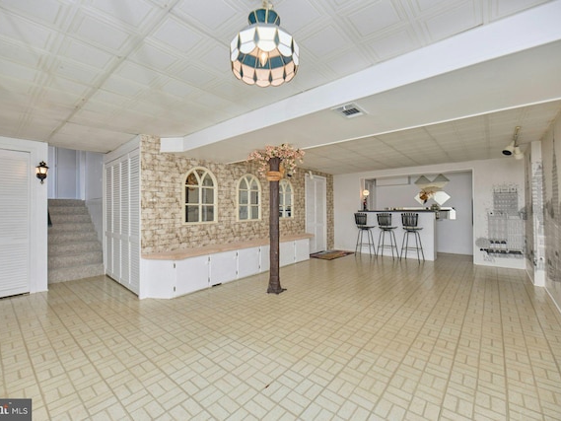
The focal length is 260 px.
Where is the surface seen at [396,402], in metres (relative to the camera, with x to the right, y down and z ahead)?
(0.90, 1.49, 2.04)

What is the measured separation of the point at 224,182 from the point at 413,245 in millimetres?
5741

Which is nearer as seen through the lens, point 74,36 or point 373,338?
point 74,36

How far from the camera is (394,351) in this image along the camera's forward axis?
108 inches

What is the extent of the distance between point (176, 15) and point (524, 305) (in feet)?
18.5

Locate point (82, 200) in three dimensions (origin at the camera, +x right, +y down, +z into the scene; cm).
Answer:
(-616, -31, 814)

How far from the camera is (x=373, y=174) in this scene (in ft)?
28.6

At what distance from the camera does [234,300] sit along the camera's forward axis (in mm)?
4328

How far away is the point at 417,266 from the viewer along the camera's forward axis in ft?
22.1

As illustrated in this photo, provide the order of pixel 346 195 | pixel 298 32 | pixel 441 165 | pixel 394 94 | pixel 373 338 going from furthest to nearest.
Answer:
pixel 346 195 → pixel 441 165 → pixel 373 338 → pixel 394 94 → pixel 298 32

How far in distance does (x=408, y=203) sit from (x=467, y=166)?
319 cm

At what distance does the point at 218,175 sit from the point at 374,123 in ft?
11.9

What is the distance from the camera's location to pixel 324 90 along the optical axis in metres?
2.77

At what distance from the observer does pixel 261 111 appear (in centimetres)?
341

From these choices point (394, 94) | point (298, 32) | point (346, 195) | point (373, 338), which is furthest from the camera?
point (346, 195)

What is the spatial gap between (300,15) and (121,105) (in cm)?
261

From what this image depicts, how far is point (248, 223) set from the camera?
21.4ft

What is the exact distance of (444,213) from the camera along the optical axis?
28.2ft

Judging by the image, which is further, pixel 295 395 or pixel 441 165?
pixel 441 165

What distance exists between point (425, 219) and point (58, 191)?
1153 cm

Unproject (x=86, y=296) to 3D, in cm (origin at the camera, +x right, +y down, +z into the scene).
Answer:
(-342, 151, 461)

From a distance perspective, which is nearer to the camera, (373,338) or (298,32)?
(298,32)

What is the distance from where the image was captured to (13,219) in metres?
4.59
